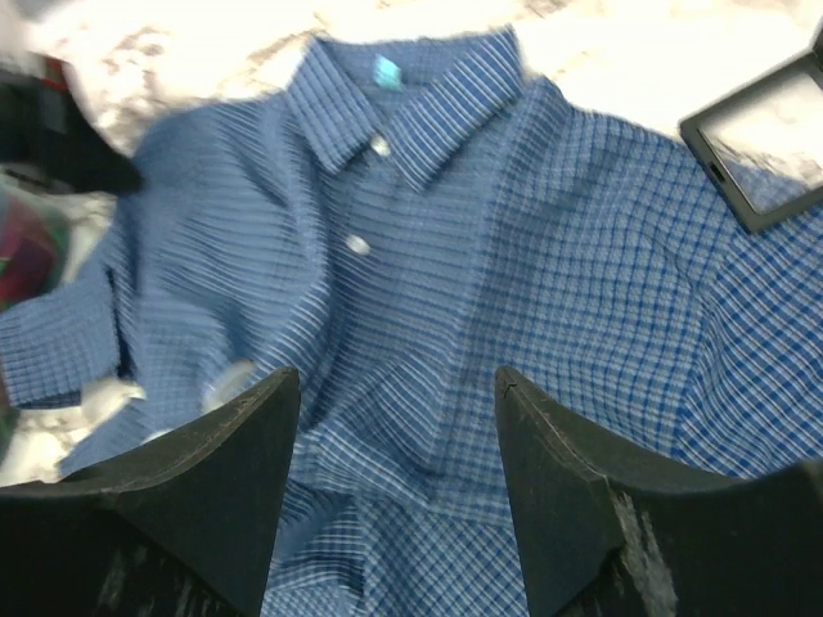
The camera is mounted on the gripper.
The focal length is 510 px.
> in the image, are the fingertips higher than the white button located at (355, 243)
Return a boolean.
false
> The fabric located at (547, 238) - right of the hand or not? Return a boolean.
true
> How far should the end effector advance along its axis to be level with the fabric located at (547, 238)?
136 mm
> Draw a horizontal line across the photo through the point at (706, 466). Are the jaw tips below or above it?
above
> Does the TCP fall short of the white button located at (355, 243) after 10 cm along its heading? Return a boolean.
true
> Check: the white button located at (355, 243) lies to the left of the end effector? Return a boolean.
true
